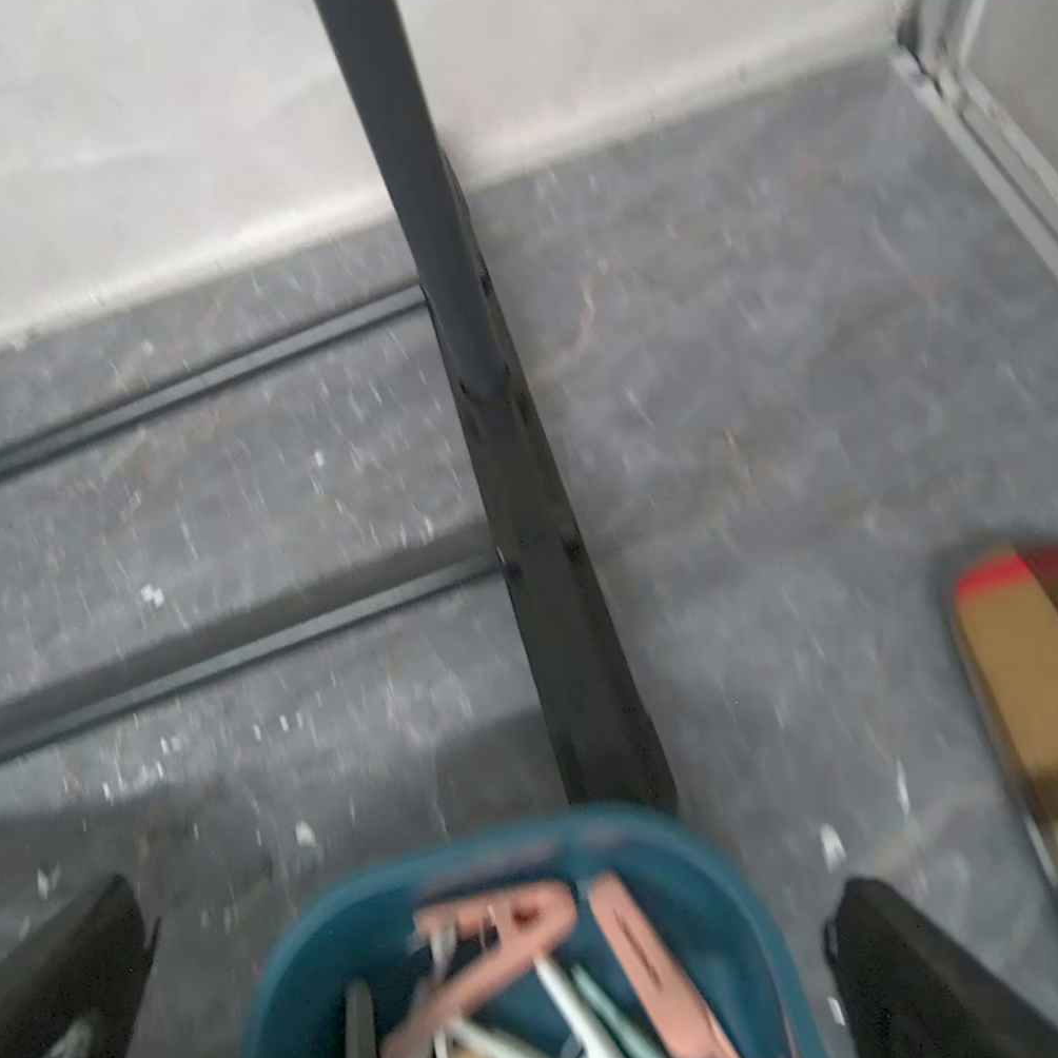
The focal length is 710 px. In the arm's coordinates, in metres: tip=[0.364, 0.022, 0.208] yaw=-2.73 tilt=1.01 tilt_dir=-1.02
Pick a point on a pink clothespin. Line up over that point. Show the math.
Pink clothespin: pixel (688, 1044)
Going straight down, the gripper lands at: (619, 932)
Gap right in the image ≈ 0.023 m
Gap up in the image ≈ -0.011 m
Image right, in the arm's axes = (cos(yaw), sin(yaw)) = (cos(-2.73), sin(-2.73)) = (-0.916, -0.400)
Image up, in the arm's axes = (-sin(yaw), cos(yaw)) = (0.400, -0.916)
Move = gap right * image right + gap up * image up = 0.023 * (-0.916, -0.400) + (-0.011) * (0.400, -0.916) = (-0.025, 0.001) m
New position = tip + move = (0.364, 0.022) + (-0.025, 0.001) = (0.339, 0.023) m
Length of the move = sqrt((-0.025)^2 + 0.001^2) = 0.025 m
Lined up already (within 0.02 m)? 0.025 >= 0.02, so no
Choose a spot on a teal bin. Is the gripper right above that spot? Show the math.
Teal bin: pixel (351, 939)
Going straight down, the gripper lands at: (619, 932)
Gap right in the image ≈ -0.081 m
Gap up in the image ≈ -0.003 m
Image right, in the arm's axes = (cos(yaw), sin(yaw)) = (cos(-2.73), sin(-2.73)) = (-0.916, -0.400)
Image up, in the arm's axes = (-sin(yaw), cos(yaw)) = (0.400, -0.916)
Move = gap right * image right + gap up * image up = -0.081 * (-0.916, -0.400) + (-0.003) * (0.400, -0.916) = (0.073, 0.035) m
New position = tip + move = (0.364, 0.022) + (0.073, 0.035) = (0.437, 0.057) m
Length of the move = sqrt(0.073^2 + 0.035^2) = 0.081 m
Lined up (within 0.02 m)? 0.081 >= 0.02, so no
